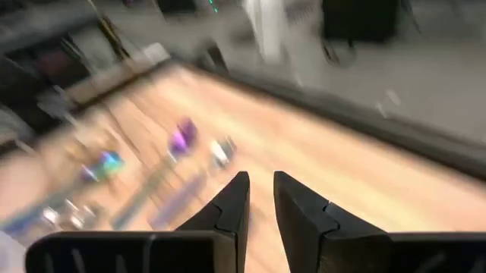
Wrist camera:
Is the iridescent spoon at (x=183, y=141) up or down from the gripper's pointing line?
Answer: down
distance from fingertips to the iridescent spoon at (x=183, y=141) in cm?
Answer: 31.9
